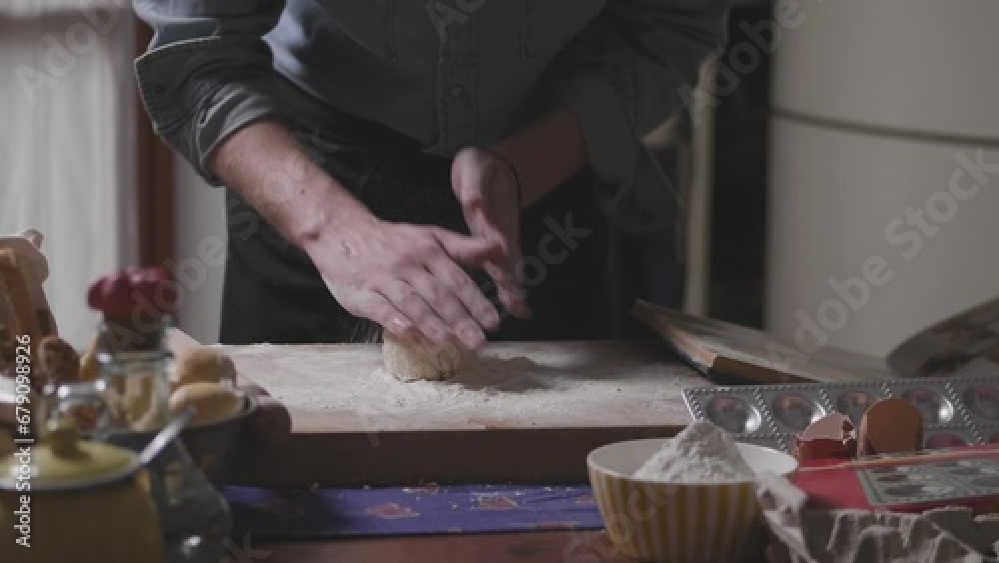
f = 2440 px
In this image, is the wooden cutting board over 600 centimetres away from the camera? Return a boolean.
false
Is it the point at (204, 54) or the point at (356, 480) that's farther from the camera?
the point at (204, 54)
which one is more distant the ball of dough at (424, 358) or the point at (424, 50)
the point at (424, 50)
